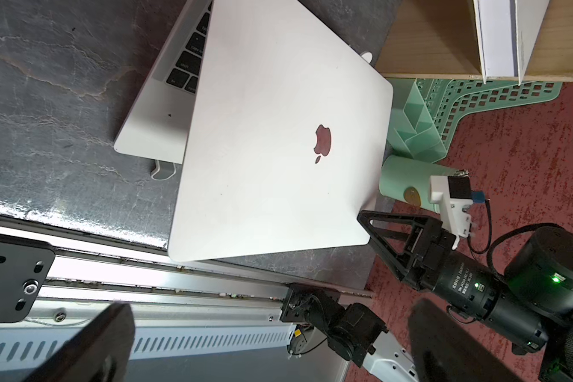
With a tolerance of 1 centimeter, is the gripper pointed at the laptop lid seen at (x=288, y=134)? Return a boolean.
False
How far forward of the tool tip is the laptop lid seen at (x=288, y=134), along the tool axis? (Unit: cm) Answer in a sentence.
The axial distance from the jaws to the laptop lid seen at (x=288, y=134) is 18.6 centimeters.
